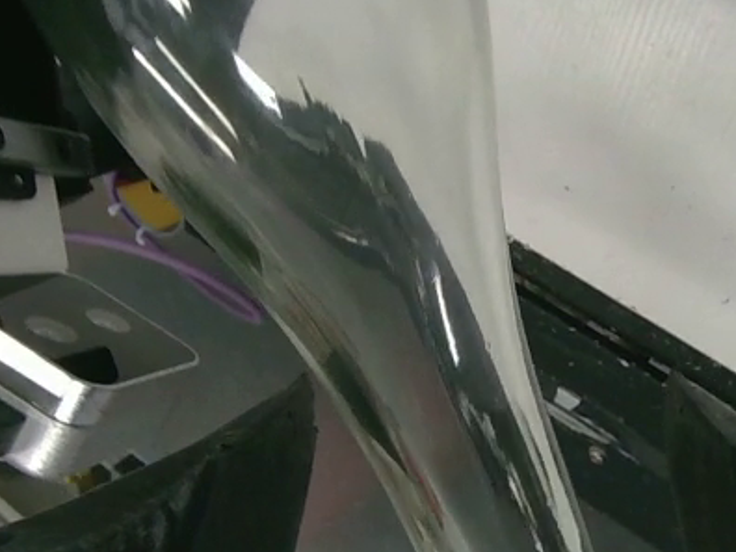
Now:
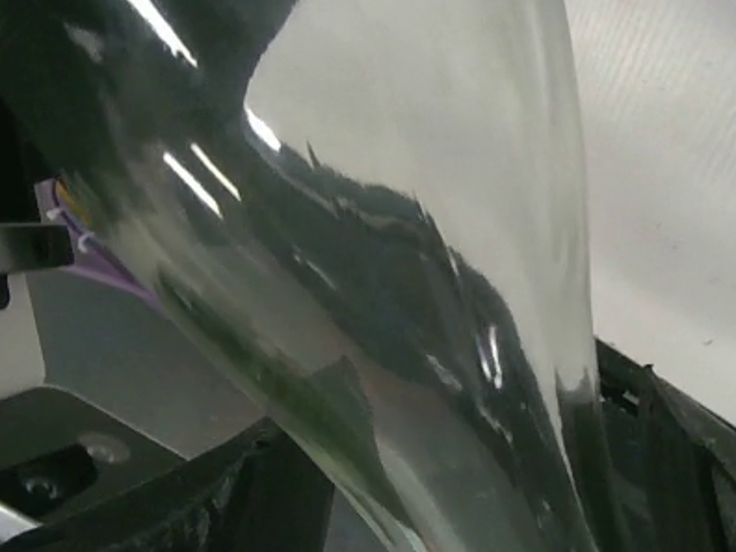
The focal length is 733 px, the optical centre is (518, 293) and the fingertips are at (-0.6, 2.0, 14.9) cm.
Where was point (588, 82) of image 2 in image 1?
[600, 48]
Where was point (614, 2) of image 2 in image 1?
out of view
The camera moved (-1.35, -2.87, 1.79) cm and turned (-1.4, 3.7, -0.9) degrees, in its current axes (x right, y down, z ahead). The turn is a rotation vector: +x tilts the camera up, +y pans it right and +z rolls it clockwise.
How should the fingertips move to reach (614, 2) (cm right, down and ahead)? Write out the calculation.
Match in image 1: out of view, so can't triangulate
Estimated depth ≈ 31.8 cm
Right of the camera = (x − centre x) × depth ÷ focal length = (614 − 518) × 31.8 ÷ 733 = 4.2 cm
Down from the camera = (y − centre y) × depth ÷ focal length = (2 − 293) × 31.8 ÷ 733 = -12.6 cm
Offset = (right, down, depth) − fingertips = (4.2, -12.6, 31.8) − (-0.6, 2.0, 14.9) = (4.8, -14.6, 16.9) cm
Between the fingers? no
